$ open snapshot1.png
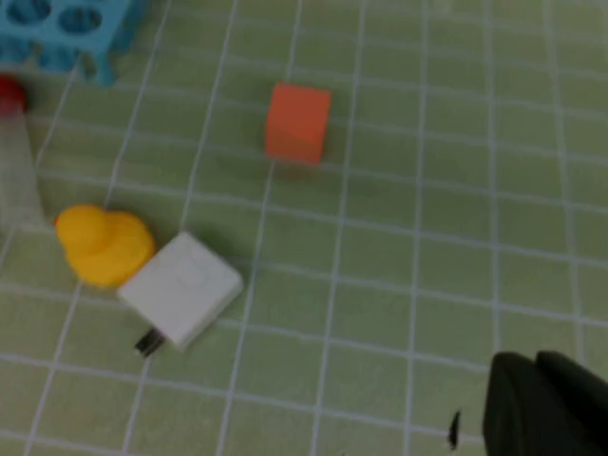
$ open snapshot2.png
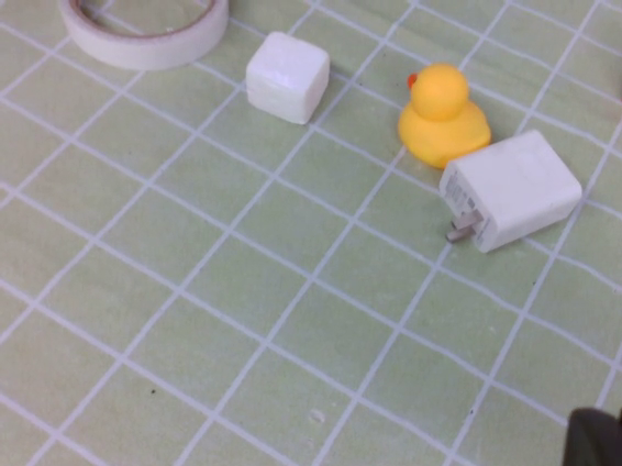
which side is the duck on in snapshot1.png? Left
